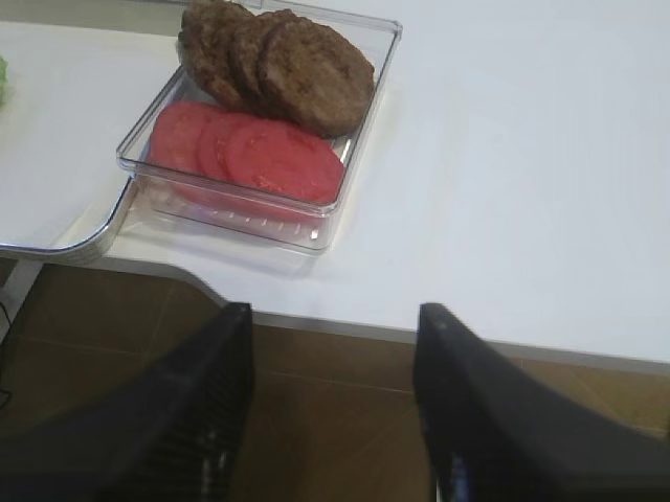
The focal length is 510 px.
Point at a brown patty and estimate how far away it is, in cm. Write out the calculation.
Location: (312, 72)
Edges: (268, 36), (363, 117)
Size in the image = √((363 - 268)² + (117 - 36)²) = 125 px
Physical size ≈ 8.4 cm
Depth = focal length · physical size / size in the image = 510 · 8.4 / 125 = 34.3 cm
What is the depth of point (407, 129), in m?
0.38
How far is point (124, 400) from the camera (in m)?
0.07
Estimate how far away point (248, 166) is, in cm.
30.6
